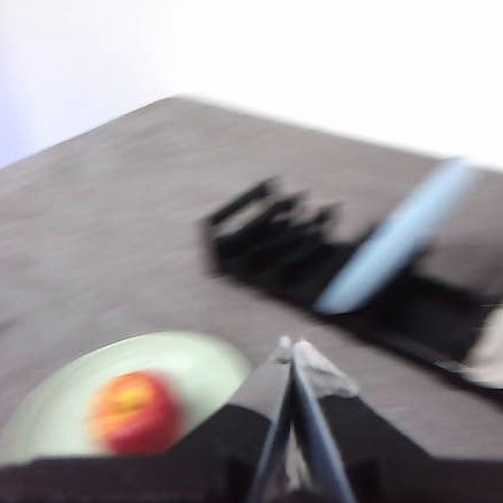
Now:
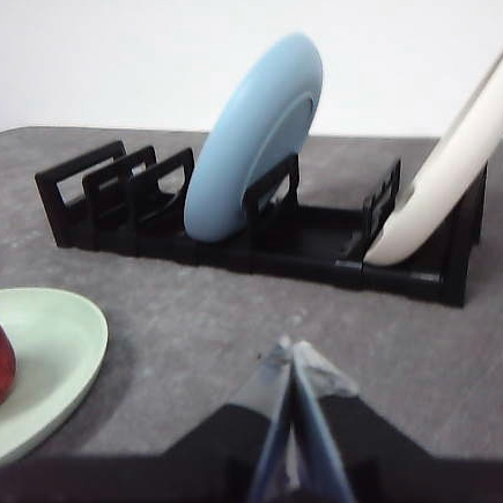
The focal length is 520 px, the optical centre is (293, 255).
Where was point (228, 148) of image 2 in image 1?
[373, 270]
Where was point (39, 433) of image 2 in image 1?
hidden
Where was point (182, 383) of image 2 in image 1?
hidden
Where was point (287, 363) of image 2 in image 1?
on the gripper
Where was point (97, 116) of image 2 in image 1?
[244, 104]
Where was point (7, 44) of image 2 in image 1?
[172, 25]
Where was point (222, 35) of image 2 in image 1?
[374, 55]
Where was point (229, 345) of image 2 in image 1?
hidden
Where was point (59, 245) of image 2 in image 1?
[213, 272]
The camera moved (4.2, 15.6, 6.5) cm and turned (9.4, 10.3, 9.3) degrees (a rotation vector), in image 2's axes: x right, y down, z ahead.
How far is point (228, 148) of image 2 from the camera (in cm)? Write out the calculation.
In image 1: (373, 270)
Lens distortion: small
With the camera's turn undone = (373, 270) rotated by (-9.4, -10.3, -9.3) degrees = (288, 350)
Parallax in y = 350 - 148 = 202 px
Pixels from centre = 350 - 255 = 95 px
Depth = (focal length * move down - pixels from centre * move ahead) / parallax = (520 * 15.6 - 95 * 6.5) / 202 = (8112 - 617.5) / 202 = 7494.5 / 202 = 37.1 cm
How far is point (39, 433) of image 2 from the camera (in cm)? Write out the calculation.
In image 1: hidden, so can't triangulate
Depth ~ 28.8 cm
